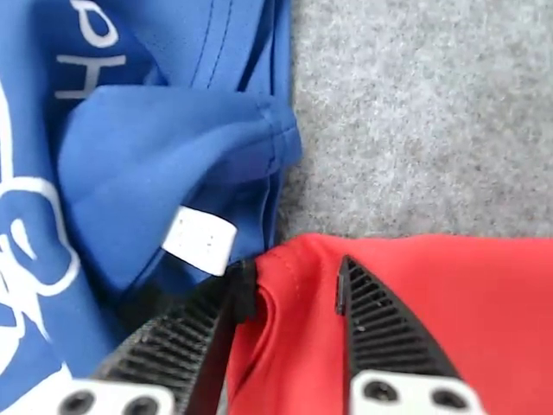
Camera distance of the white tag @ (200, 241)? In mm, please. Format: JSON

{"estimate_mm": 92}

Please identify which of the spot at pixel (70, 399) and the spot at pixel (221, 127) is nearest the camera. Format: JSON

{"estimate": "spot at pixel (70, 399)"}

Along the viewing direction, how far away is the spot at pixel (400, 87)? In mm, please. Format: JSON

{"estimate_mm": 134}

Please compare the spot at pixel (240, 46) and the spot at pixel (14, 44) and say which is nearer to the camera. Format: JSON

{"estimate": "spot at pixel (14, 44)"}

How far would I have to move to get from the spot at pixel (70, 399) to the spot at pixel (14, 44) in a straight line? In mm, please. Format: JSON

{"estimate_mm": 78}

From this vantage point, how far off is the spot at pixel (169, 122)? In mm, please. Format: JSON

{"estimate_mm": 91}

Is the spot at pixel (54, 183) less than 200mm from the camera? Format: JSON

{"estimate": true}

